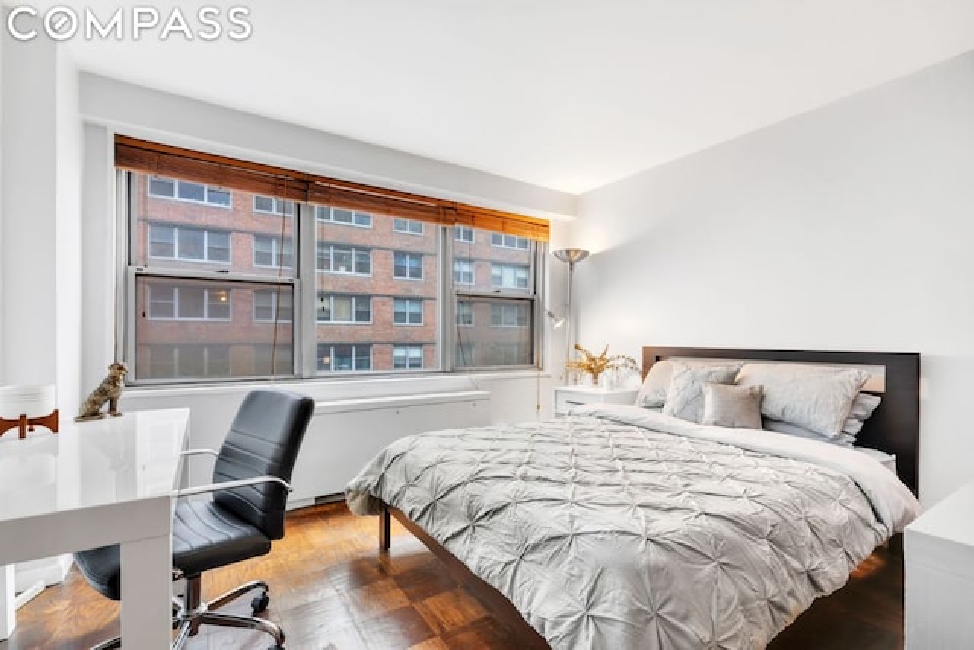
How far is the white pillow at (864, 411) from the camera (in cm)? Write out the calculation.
Edges: (872, 393), (847, 434)
Actual span ≈ 25.4 cm
Span in the image = √((872 − 847)² + (434 − 393)²) = 48 px
Focal length ≈ 470 px
Depth = focal length × actual span / span in the image = 470 × 25.4 / 48 = 248.7 cm
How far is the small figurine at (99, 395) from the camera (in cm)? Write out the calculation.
Edges: (121, 363), (82, 421)
Actual span ≈ 31.5 cm
Span in the image = √((121 − 82)² + (421 − 363)²) = 70 px
Depth = focal length × actual span / span in the image = 470 × 31.5 / 70 = 211.5 cm
